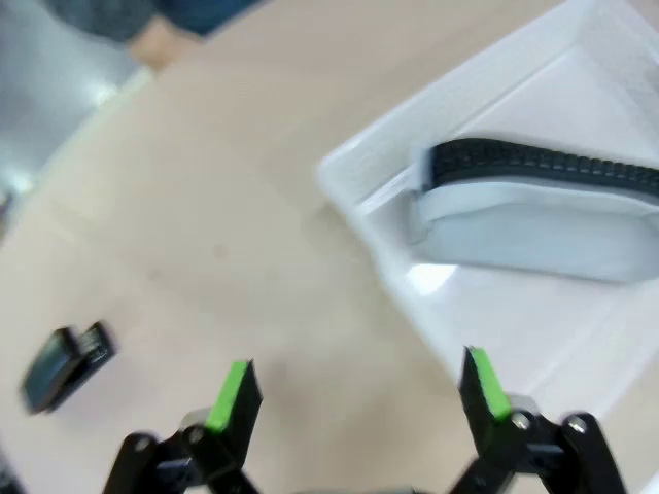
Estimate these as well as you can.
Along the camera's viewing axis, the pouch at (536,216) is 212 mm out.
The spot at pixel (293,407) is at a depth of 251 mm.
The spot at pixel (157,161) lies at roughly 293 mm from the camera.
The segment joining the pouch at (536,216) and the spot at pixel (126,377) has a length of 330 mm.
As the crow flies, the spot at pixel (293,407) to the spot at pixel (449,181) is 184 mm.
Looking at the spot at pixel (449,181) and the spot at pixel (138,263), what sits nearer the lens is the spot at pixel (449,181).
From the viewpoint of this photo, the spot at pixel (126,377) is 265 mm away.
